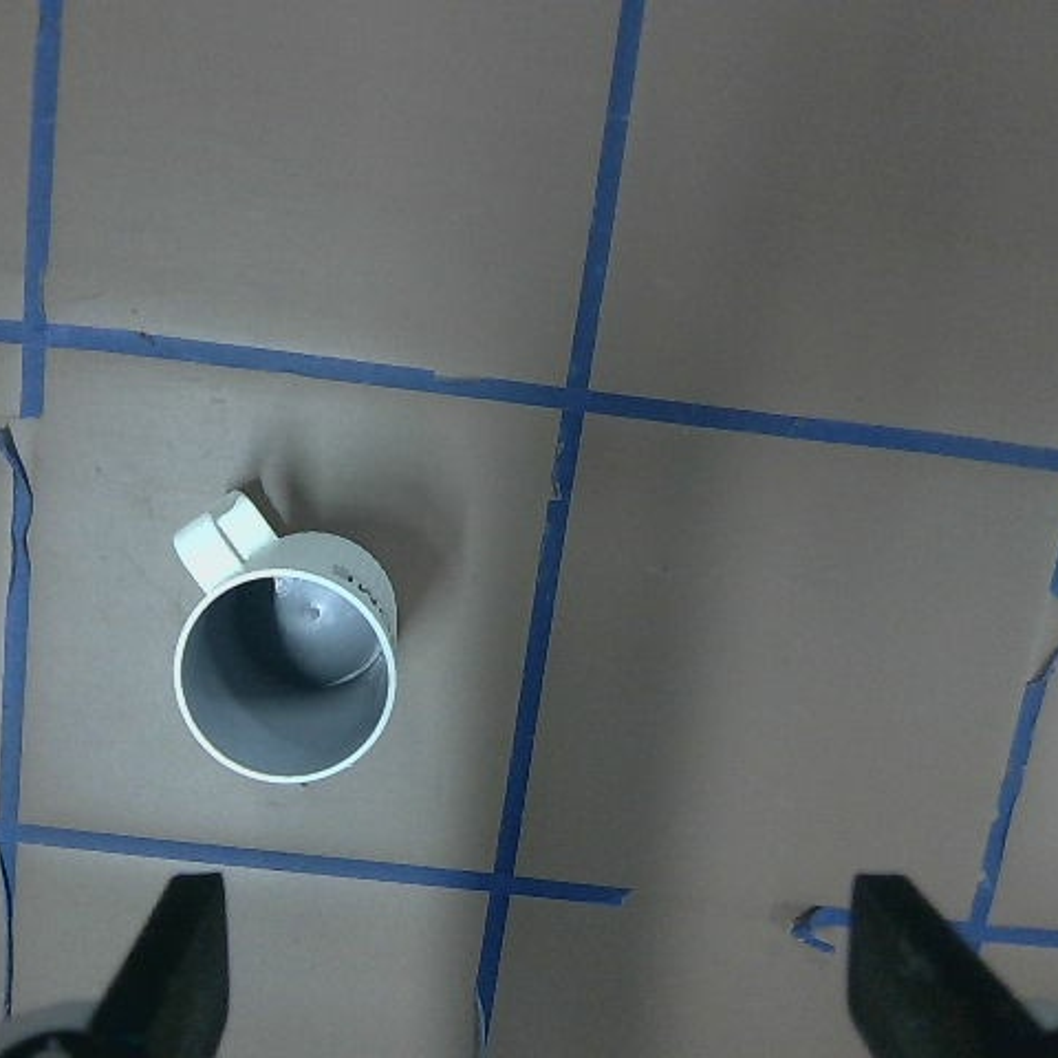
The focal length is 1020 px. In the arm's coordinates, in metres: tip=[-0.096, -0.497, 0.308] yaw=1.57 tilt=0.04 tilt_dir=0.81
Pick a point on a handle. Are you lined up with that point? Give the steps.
Handle: at (232, 530)
Going straight down, the gripper lands at: (463, 561)
Error right in the image: about -0.097 m
Error up in the image: about 0.022 m
Image right, in the arm's axes = (cos(yaw), sin(yaw)) = (cos(1.57), sin(1.57)) = (0.001, 1.000)
Image up, in the arm's axes = (-sin(yaw), cos(yaw)) = (-1.000, 0.001)
Move = error right * image right + error up * image up = -0.097 * (0.001, 1.000) + 0.022 * (-1.000, 0.001) = (-0.022, -0.097) m
New position = tip + move = (-0.096, -0.497) + (-0.022, -0.097) = (-0.118, -0.594) m
Distance to move = sqrt((-0.022)^2 + (-0.097)^2) = 0.099 m
Lined up (within 0.02 m)? 0.099 >= 0.02, so no
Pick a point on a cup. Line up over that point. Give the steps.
Cup: at (285, 649)
Going straight down, the gripper lands at: (463, 561)
Error right in the image: about -0.084 m
Error up in the image: about -0.040 m
Image right, in the arm's axes = (cos(yaw), sin(yaw)) = (cos(1.57), sin(1.57)) = (0.001, 1.000)
Image up, in the arm's axes = (-sin(yaw), cos(yaw)) = (-1.000, 0.001)
Move = error right * image right + error up * image up = -0.084 * (0.001, 1.000) + (-0.040) * (-1.000, 0.001) = (0.040, -0.084) m
New position = tip + move = (-0.096, -0.497) + (0.040, -0.084) = (-0.056, -0.581) m
Distance to move = sqrt(0.040^2 + (-0.084)^2) = 0.093 m
Lined up before the move (within 0.02 m)? 0.093 >= 0.02, so no
